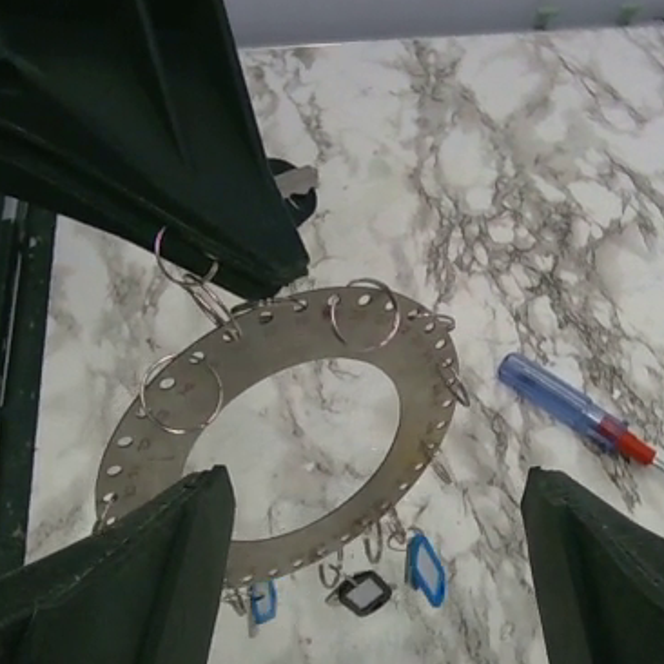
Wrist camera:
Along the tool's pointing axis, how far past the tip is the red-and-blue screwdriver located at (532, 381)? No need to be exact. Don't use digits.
twenty-four centimetres
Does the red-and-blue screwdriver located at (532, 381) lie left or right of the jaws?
right
